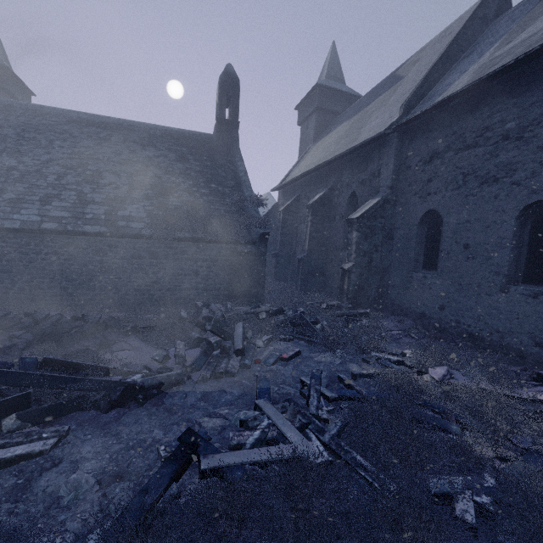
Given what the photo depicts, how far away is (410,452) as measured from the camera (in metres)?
3.41

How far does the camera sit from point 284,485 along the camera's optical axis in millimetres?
2896

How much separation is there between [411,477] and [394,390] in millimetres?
2227

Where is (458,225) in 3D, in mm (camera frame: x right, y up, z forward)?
(5416, 1339, 7859)

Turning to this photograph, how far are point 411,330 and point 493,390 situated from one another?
3.75 meters

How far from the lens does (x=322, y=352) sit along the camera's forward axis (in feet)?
23.6

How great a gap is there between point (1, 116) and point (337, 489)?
62.0 ft

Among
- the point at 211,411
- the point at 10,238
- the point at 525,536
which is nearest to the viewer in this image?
the point at 525,536

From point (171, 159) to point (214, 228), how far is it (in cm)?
554

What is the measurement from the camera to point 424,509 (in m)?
2.70

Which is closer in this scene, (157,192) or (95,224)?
(95,224)

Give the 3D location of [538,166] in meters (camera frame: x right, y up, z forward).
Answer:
(6.00, 2.35, 6.10)

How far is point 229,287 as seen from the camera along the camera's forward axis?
36.8ft

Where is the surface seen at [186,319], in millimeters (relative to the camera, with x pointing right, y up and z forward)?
(-2501, -1406, 7965)

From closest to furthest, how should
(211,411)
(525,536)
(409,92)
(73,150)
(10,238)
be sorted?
(525,536)
(211,411)
(10,238)
(409,92)
(73,150)

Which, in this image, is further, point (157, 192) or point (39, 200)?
point (157, 192)

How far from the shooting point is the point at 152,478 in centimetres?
294

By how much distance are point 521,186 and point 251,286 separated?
28.2 ft

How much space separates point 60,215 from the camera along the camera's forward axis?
31.2 feet

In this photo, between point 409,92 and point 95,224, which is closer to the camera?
point 95,224

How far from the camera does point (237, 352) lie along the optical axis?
247 inches

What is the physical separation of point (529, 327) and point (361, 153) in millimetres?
8766

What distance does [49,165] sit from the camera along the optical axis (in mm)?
11008
